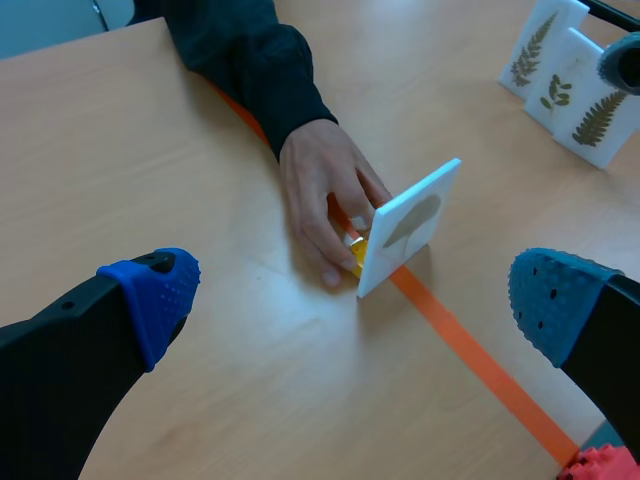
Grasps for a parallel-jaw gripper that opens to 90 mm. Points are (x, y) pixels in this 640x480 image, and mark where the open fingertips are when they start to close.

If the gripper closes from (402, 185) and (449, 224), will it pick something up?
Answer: Yes

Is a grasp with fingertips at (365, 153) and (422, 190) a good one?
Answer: No

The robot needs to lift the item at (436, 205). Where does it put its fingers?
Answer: [[362, 246], [459, 189]]

